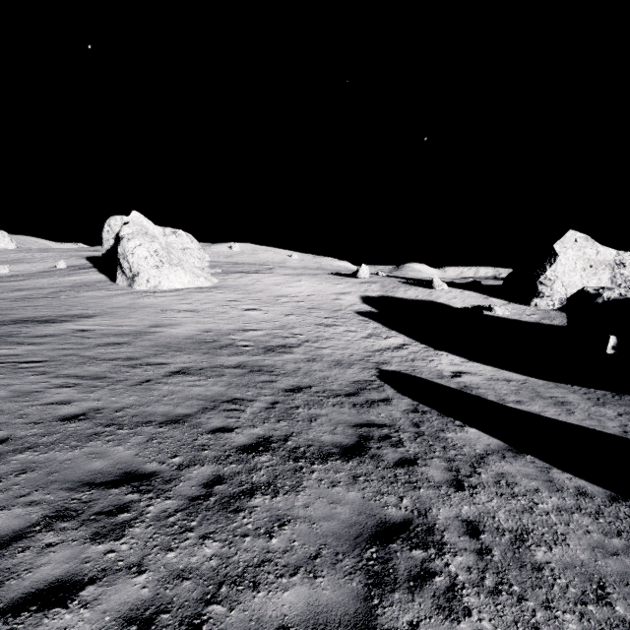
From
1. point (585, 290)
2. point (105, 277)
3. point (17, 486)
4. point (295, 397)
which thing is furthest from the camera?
point (105, 277)

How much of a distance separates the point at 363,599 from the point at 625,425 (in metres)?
12.3

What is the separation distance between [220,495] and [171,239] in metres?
41.4

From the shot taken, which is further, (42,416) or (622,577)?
(42,416)

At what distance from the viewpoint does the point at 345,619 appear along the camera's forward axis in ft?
10.5

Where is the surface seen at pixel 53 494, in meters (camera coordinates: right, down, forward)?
(-3.71, 2.55, 4.47)

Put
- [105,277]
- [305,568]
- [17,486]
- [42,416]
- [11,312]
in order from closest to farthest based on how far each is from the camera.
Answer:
1. [305,568]
2. [17,486]
3. [42,416]
4. [11,312]
5. [105,277]

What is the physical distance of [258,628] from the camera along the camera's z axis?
3.00 m

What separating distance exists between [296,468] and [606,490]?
6.47 metres

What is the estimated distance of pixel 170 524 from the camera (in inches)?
165

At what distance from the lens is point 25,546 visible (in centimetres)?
360

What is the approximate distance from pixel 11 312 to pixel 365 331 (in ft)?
70.7

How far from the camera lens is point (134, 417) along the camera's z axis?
7277 mm

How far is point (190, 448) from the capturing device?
20.4ft

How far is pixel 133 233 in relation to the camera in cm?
3027

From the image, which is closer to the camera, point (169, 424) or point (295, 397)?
point (169, 424)

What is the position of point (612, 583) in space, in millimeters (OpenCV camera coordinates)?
(3833, 3453, 4055)

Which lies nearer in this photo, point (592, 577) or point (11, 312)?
point (592, 577)

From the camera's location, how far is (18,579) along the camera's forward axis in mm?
3211

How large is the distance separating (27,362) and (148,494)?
8865 mm

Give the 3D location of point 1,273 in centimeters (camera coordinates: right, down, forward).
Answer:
(-4103, -547, 4122)

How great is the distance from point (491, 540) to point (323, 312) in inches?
869

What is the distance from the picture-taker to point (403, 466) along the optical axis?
656 cm
